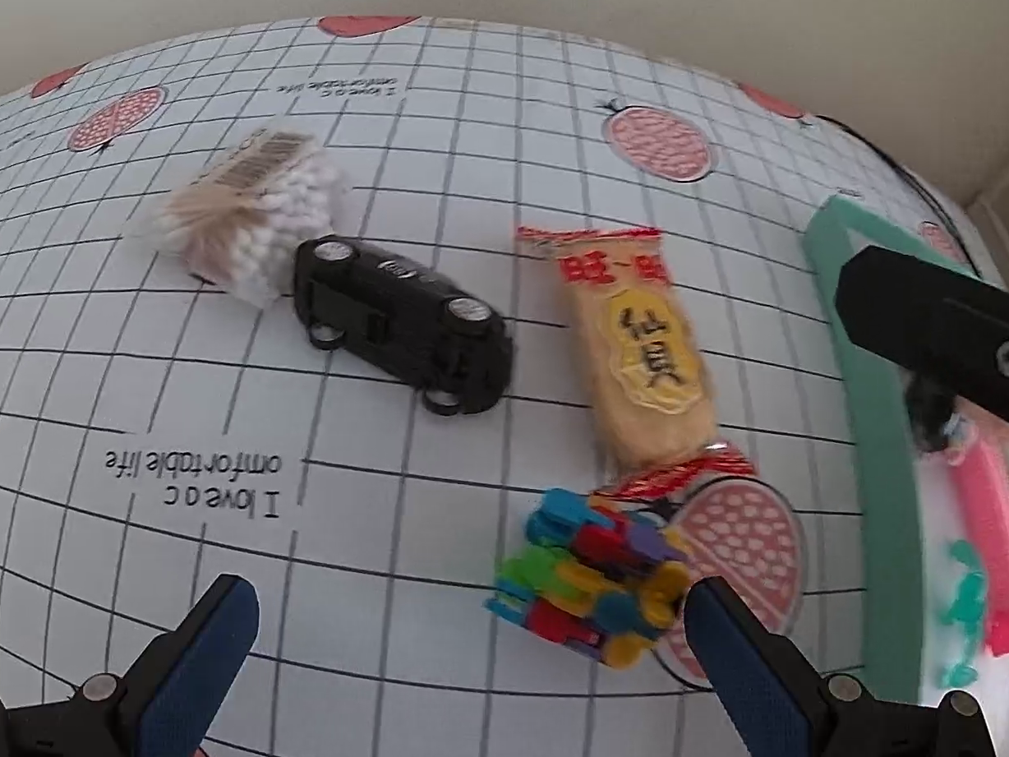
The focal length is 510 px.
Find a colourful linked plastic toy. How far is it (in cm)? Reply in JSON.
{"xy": [596, 584], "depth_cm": 10.5}
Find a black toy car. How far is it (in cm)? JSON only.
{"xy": [404, 317], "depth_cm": 13.3}
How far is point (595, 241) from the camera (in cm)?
15.4
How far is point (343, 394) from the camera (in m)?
0.153
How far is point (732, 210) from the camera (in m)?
0.202
